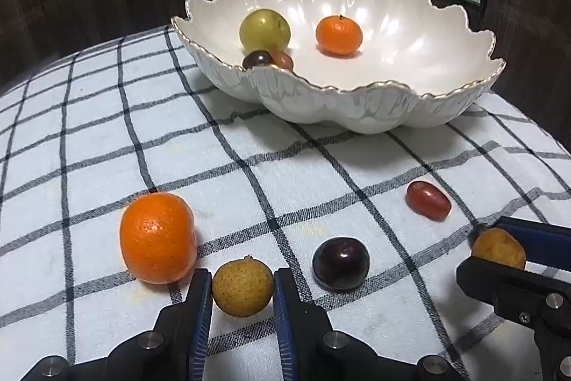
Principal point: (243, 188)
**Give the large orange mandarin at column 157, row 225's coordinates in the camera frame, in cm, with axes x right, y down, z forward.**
(-3.8, 1.4, 14.5)

